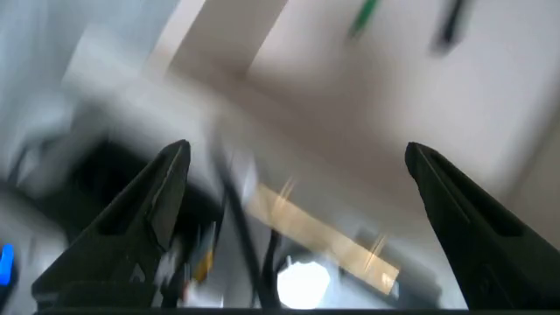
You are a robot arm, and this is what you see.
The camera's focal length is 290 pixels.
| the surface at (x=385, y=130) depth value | 0.331 m. |
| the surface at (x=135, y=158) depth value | 0.533 m. |
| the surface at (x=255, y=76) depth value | 0.345 m. |
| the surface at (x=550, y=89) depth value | 0.315 m. |
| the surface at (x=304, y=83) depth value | 0.341 m. |
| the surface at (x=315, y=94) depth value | 0.340 m. |
